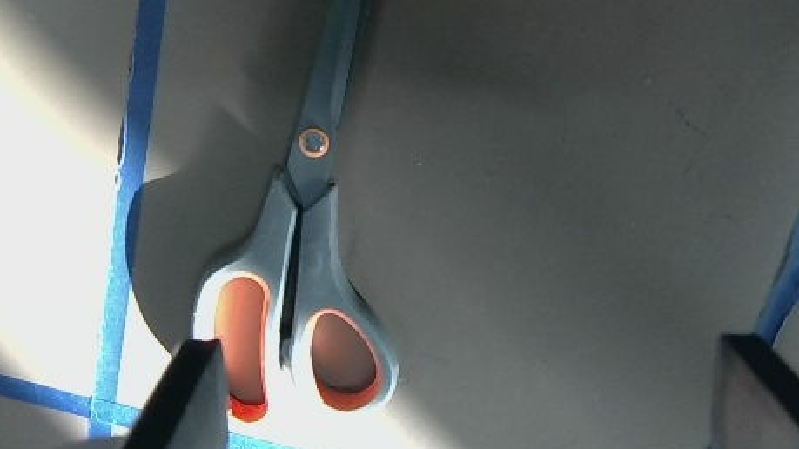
In a left-right flipped copy of this image, is the scissors to the right or left of the gripper? Answer: right
If the photo were read like a map with north at the top, which of the scissors or the blade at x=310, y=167 would be further south? Answer: the scissors
Sweeping a ruler's edge top-to-bottom across the picture, which object does it meet first, the blade or the scissors? Answer: the blade
